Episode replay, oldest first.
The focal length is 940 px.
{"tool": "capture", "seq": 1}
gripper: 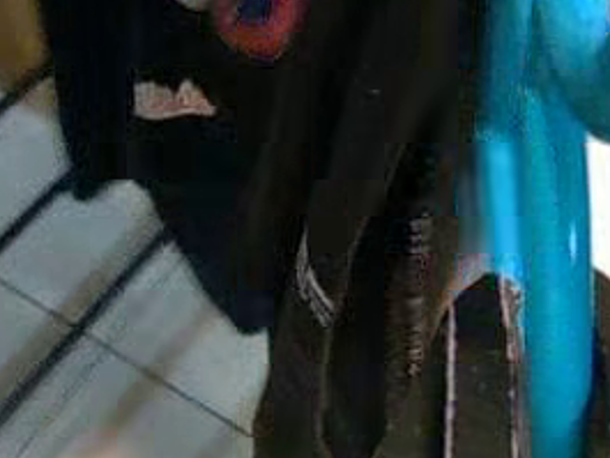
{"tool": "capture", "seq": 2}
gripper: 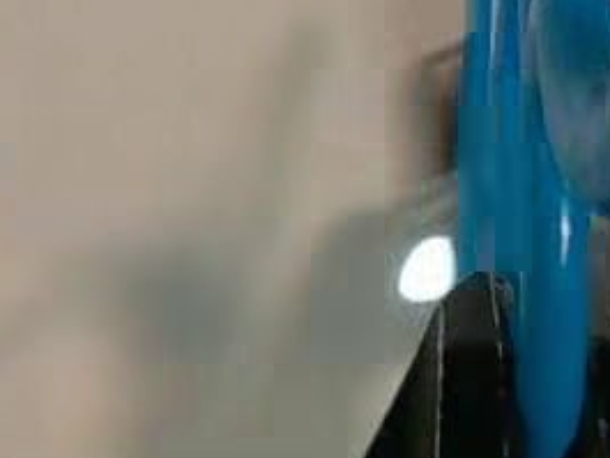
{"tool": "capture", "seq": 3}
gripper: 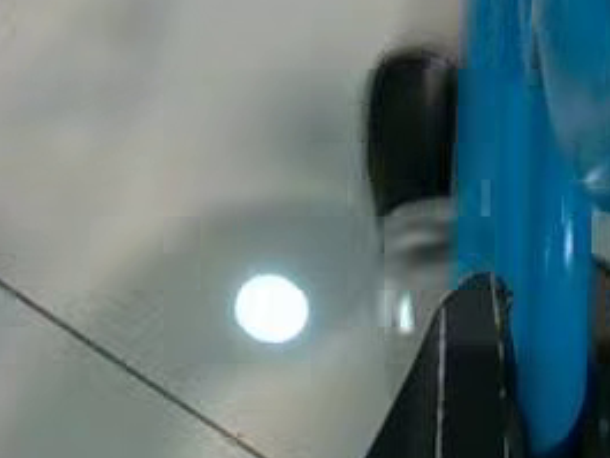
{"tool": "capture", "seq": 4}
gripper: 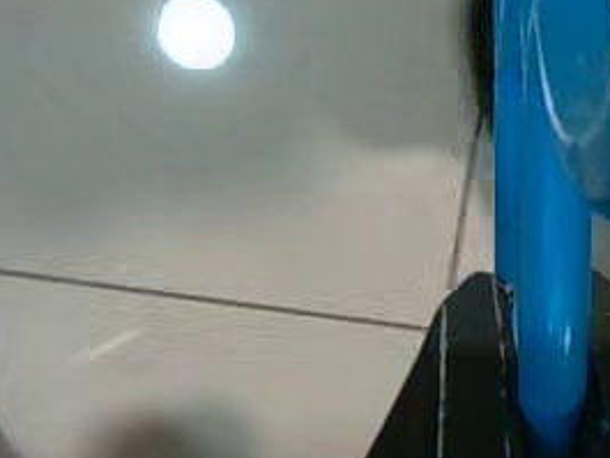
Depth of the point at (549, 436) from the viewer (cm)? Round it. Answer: 8 cm
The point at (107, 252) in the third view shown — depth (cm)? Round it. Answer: 64 cm
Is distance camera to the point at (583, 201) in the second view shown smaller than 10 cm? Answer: yep
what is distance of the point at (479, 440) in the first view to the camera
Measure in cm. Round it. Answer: 7 cm
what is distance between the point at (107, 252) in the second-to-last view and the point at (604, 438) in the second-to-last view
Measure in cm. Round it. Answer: 59 cm
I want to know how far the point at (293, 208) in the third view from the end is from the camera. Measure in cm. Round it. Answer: 70 cm
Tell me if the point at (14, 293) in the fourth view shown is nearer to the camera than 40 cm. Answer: nope
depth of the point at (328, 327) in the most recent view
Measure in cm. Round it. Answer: 72 cm
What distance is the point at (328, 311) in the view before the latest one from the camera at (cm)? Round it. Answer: 66 cm
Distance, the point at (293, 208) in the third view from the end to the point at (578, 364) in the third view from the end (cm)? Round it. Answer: 63 cm
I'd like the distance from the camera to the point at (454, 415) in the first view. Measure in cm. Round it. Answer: 8 cm
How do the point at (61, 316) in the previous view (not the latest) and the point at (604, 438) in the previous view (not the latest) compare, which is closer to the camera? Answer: the point at (604, 438) in the previous view (not the latest)
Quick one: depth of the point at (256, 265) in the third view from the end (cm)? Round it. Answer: 72 cm
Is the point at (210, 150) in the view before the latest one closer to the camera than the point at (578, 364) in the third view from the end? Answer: nope
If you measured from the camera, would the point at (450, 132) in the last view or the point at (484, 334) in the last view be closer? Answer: the point at (484, 334) in the last view
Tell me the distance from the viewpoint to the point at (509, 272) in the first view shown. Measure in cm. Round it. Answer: 9 cm
